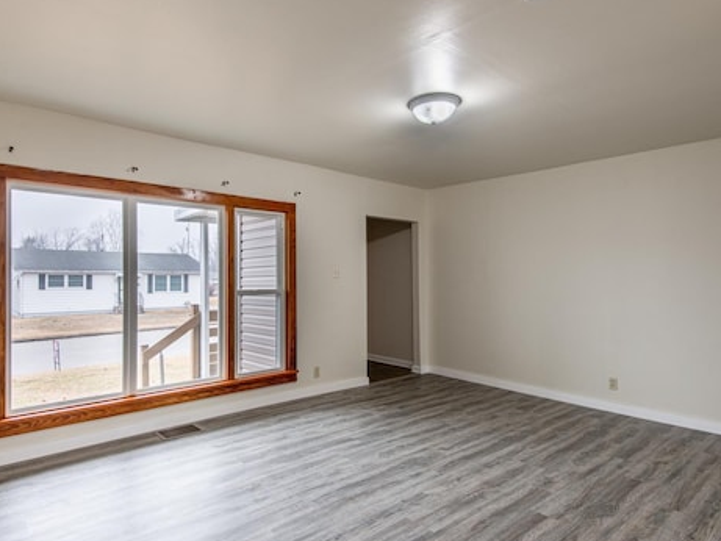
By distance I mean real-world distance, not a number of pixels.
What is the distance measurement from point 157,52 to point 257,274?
2.61 m

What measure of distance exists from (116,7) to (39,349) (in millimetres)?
2636

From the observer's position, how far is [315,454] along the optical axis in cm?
343

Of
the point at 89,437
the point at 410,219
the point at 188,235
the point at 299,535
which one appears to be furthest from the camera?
the point at 410,219

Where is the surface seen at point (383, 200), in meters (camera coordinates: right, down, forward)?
(0.28, -0.92, 5.99)

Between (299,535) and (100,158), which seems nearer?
(299,535)

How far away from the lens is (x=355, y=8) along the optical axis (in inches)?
84.5

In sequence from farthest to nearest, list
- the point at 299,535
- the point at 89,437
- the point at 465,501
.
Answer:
the point at 89,437
the point at 465,501
the point at 299,535

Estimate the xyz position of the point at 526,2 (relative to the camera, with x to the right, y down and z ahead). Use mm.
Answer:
(748, -1228, 2142)

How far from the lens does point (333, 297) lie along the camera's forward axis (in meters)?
5.39

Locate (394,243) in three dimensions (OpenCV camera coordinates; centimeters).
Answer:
(50, -42, 700)

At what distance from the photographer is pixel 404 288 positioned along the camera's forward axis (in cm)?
683

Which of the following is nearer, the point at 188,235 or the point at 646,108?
the point at 646,108

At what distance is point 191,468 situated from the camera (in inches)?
122

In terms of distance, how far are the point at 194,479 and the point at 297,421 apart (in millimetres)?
1345

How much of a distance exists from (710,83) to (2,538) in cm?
496

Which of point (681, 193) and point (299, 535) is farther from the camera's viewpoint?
point (681, 193)

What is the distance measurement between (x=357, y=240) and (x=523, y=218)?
1995 millimetres

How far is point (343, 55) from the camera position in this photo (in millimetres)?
2592

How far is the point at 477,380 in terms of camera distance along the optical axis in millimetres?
5956

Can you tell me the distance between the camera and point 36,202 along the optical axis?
3307 mm

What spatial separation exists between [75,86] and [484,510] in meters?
3.74

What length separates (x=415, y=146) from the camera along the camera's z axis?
4.40 metres
